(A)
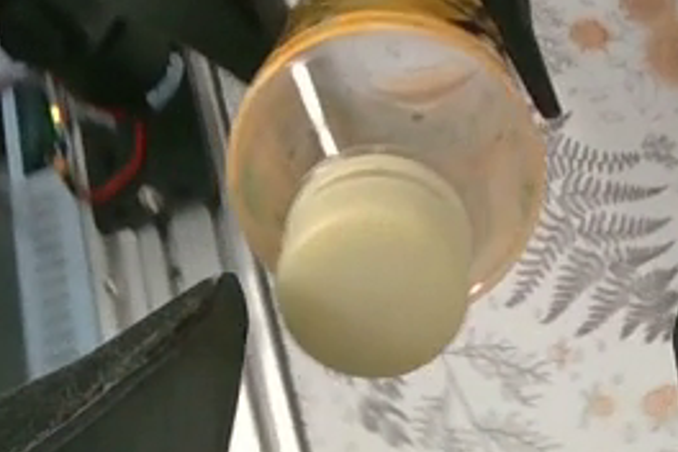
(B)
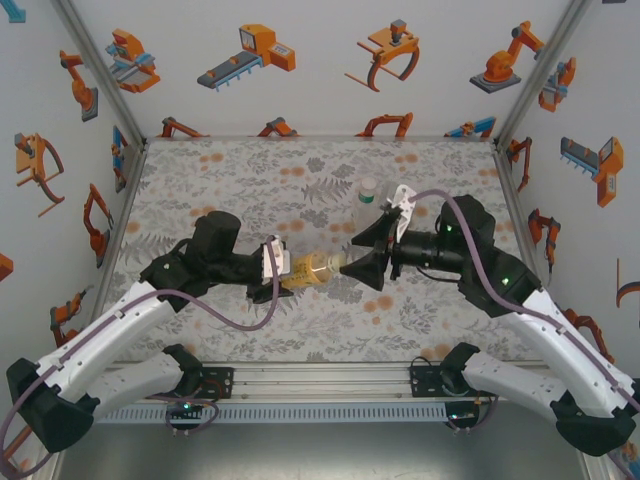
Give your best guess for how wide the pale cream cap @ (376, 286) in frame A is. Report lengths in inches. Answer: Around 1.2 in
